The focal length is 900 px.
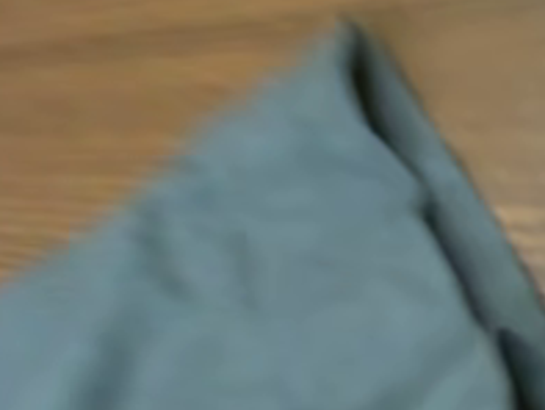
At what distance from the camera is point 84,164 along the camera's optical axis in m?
0.316

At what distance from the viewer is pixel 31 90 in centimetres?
33.9

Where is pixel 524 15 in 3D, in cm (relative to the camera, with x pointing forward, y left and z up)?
(23.1, -6.6, 4.9)

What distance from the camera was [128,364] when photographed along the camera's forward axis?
0.275 metres

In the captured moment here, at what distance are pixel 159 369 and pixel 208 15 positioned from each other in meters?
0.112

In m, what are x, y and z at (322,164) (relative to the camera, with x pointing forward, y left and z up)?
(0.251, -0.015, 0.011)

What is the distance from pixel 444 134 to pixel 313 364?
0.231 feet

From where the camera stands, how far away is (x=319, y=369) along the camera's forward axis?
236 millimetres

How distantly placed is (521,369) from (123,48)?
0.587 feet

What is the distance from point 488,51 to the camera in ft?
0.772

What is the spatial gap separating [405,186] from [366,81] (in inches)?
1.40

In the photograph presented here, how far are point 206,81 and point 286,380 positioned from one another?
4.00 inches

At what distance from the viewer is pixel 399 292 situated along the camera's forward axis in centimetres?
22.8

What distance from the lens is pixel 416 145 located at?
0.240 metres

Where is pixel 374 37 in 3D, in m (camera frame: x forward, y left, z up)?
(0.257, -0.030, 0.047)

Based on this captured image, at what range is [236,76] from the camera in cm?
28.5

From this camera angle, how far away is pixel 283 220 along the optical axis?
256 mm
